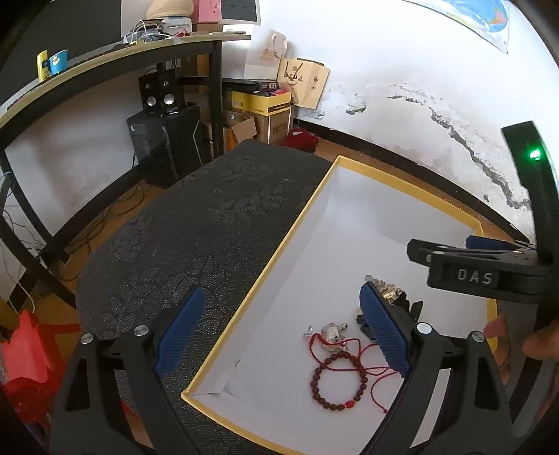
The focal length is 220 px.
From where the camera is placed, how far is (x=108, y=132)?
2.406ft

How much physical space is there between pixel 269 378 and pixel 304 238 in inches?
6.41

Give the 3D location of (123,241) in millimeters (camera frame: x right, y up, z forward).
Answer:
(-249, -23, 276)

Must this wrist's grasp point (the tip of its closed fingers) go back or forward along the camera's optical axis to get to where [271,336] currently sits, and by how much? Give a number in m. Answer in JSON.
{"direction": "forward", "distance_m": 0.080}

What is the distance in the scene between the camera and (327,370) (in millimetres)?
187

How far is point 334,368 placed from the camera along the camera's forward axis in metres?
0.189

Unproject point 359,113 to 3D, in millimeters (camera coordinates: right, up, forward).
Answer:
(555, 791, 1286)

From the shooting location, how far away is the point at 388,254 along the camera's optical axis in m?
0.295

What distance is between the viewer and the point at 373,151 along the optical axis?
1.403 m

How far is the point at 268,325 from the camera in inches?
8.60

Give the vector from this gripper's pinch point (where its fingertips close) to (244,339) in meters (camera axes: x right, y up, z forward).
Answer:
(-0.032, -0.067, 0.043)

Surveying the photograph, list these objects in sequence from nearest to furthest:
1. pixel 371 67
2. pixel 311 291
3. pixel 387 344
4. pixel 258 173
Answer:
1. pixel 387 344
2. pixel 311 291
3. pixel 258 173
4. pixel 371 67

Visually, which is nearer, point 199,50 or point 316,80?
point 199,50

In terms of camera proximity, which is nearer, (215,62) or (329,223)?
(329,223)

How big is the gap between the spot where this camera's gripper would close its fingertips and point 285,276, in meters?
0.115

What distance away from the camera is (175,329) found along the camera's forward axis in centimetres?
7.4

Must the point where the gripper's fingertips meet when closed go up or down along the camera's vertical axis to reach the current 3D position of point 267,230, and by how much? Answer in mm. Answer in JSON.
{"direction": "up", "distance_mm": 30}

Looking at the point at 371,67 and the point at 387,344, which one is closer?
the point at 387,344

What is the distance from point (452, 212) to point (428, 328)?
25.2cm

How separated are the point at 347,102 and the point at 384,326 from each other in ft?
5.124

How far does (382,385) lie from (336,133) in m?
1.593

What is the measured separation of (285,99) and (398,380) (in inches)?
51.87

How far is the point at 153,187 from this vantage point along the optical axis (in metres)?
1.048

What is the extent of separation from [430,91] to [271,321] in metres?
1.533

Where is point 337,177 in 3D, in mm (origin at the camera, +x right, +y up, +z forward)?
(80, 70, 291)

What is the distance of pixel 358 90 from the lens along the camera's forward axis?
117.6 centimetres

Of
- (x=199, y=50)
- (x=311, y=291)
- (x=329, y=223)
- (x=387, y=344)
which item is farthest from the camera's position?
(x=199, y=50)
